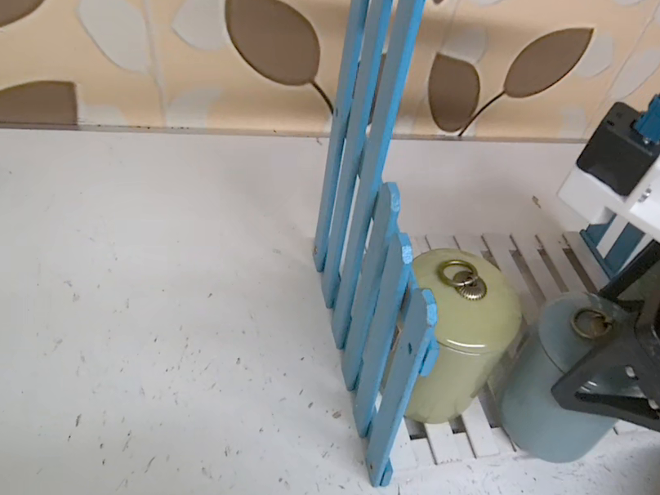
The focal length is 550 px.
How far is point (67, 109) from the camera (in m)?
0.532
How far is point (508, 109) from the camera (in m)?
0.698
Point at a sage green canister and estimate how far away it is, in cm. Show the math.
Location: (477, 302)
Edge pixels: (461, 411), (469, 252)
Span in pixels = sqrt((469 - 461)^2 + (411 - 252)^2) = 159 px
True span ≈ 10.3 cm
Depth = focal length * true span / span in pixels = 550 * 10.3 / 159 = 35.6 cm
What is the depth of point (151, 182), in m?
0.495
